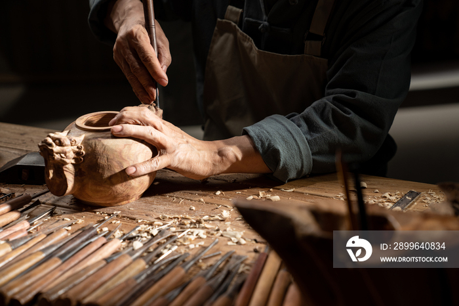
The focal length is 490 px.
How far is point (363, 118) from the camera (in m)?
0.821
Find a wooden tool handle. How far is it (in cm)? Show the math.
Position in the image: (87, 262)
Opposite edges: (43, 290), (120, 241)
Apparent size = sqrt((120 - 43)**2 + (290 - 241)**2) = 91 px
True size ~ 11.5 cm
Depth = focal length * true size / apparent size = 490 * 11.5 / 91 = 61.9 cm
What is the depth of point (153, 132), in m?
0.744
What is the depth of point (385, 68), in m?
0.822
